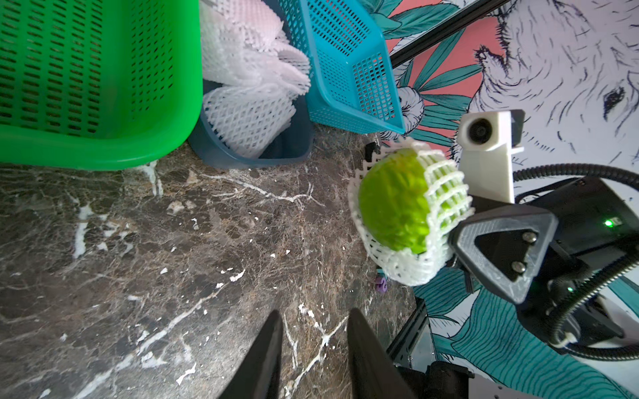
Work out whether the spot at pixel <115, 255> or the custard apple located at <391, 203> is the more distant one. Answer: spot at pixel <115, 255>
